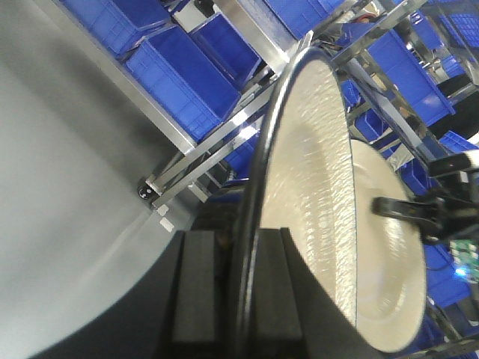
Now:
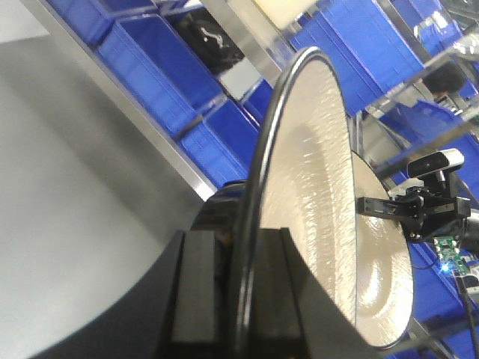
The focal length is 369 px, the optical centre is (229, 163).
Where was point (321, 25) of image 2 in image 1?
out of view
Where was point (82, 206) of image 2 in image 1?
[32, 132]
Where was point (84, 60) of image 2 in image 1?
out of view
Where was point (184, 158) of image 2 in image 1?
[130, 80]
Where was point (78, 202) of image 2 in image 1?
[27, 128]
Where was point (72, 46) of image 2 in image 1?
out of view
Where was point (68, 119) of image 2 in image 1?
[17, 52]
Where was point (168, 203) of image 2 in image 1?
[125, 138]
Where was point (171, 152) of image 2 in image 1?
[116, 74]
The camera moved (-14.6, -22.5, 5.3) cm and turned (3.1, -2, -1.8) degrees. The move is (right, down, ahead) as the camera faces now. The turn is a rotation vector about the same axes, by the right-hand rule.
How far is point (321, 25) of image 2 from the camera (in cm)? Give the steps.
In image 1: out of view, so can't triangulate
Depth ~ 140.4 cm
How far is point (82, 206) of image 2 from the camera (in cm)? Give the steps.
In image 1: (32, 132)
Lens distortion: small
With the camera's turn undone = (32, 132) rotated by (-3.1, 2, 1.8) degrees = (50, 147)
Shift in y = 147 - 206 = -59 px
Pixels from centre = 147 - 163 = -16 px
Depth = (focal length * move down - pixels from centre * move ahead) / shift = (369 * (-22.5) - (-16) * 5.3) / (-59) = (-8302.5 - (-84.8)) / (-59) = -8217.7 / (-59) = 139.3 cm
